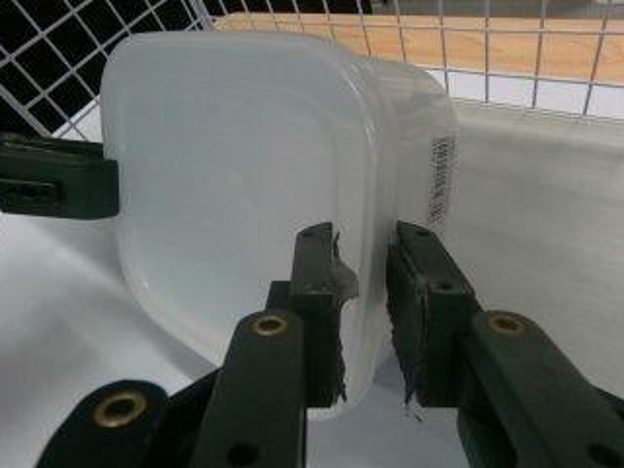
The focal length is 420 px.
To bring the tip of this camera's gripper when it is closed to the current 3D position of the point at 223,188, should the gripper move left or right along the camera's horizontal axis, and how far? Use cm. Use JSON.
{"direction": "left", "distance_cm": 4.3}

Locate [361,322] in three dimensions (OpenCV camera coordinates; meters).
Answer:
(0.012, 0.022, 0.103)

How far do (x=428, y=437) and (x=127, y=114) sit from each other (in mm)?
174

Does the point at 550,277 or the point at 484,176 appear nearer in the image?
the point at 550,277

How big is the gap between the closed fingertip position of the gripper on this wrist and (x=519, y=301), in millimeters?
90

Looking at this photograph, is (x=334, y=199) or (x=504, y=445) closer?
(x=504, y=445)

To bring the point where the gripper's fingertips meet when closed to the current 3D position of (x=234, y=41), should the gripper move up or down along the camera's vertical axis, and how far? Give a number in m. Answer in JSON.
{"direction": "up", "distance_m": 0.062}

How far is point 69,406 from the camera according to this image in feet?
0.749

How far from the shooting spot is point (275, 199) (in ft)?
0.412

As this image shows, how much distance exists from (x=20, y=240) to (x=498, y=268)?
0.345 m

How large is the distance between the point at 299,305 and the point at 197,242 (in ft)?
0.339

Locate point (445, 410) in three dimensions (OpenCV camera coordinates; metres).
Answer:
(0.053, 0.070, 0.166)

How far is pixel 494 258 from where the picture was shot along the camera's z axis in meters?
0.180

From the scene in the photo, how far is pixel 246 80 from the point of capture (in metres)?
0.118

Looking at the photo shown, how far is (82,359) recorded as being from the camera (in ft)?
0.804

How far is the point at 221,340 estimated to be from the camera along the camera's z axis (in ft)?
0.575

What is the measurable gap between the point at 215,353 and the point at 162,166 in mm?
78

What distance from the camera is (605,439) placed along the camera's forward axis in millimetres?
44

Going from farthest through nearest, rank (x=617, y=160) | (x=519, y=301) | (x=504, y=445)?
(x=617, y=160) > (x=519, y=301) > (x=504, y=445)

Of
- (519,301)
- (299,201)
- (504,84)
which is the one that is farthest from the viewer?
(504,84)

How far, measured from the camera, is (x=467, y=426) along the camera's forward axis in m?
0.069

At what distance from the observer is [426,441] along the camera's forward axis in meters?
0.161

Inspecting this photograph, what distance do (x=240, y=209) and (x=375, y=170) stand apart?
2.41 inches

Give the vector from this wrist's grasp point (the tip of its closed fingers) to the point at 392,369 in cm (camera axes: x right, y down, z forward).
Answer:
(2.2, 5.0, 7.0)

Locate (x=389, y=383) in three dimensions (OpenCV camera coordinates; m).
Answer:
(0.033, 0.064, 0.179)

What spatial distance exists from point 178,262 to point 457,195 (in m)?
0.134

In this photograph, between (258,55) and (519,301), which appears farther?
(519,301)
